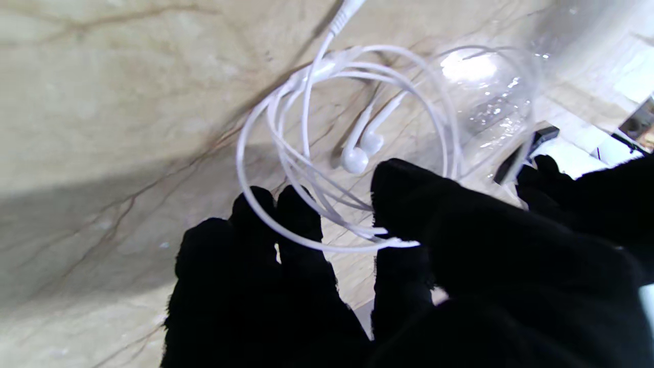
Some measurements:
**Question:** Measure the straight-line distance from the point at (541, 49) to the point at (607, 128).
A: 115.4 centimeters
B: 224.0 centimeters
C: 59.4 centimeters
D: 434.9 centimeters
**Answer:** C

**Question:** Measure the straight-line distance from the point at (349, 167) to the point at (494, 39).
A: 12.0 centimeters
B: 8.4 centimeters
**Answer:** A

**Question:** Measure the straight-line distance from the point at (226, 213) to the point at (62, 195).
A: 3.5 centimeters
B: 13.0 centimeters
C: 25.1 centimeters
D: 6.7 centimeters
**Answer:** D

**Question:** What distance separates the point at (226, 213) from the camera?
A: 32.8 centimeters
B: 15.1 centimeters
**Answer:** B

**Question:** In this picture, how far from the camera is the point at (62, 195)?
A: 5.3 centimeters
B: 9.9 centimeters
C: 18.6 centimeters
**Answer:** B

